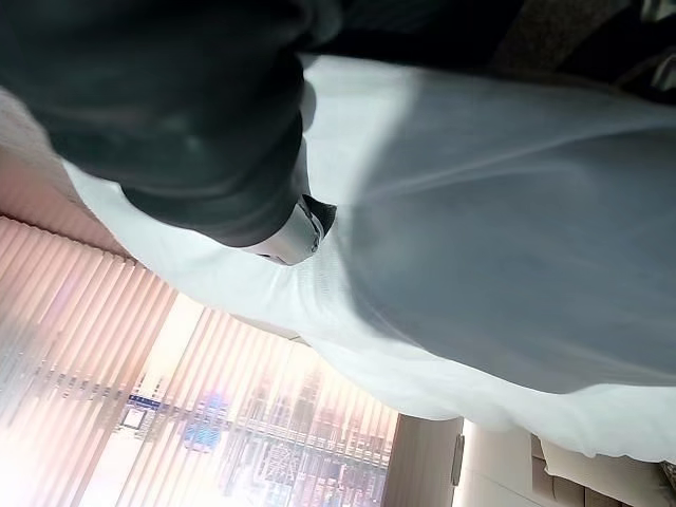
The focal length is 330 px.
1. Distance between the spot at (147, 334) and the spot at (222, 153) please
1) 1657mm
2) 2370mm
1
2. Give me the range from the camera to the spot at (222, 153).
1) 59mm
2) 41mm
3) 84mm
4) 121mm
1
3. What's the camera depth reading for the spot at (147, 334)?
1) 704mm
2) 1496mm
3) 331mm
2
4. Which is further into the scene, the spot at (280, 111) or the spot at (119, 364)?
1) the spot at (119, 364)
2) the spot at (280, 111)
1
5. What depth would a depth sensor at the camera report for the spot at (661, 182)?
1) 80mm
2) 22mm
3) 42mm
4) 152mm
1
6. Distance of the spot at (56, 334) from the lens?
1) 1370mm
2) 2231mm
3) 3634mm
1
7. Checking: how far is the spot at (119, 364) from the spot at (413, 88)?
1) 3657mm
2) 1685mm
2
8. Find the depth of the spot at (413, 88).
1) 70mm
2) 110mm
1
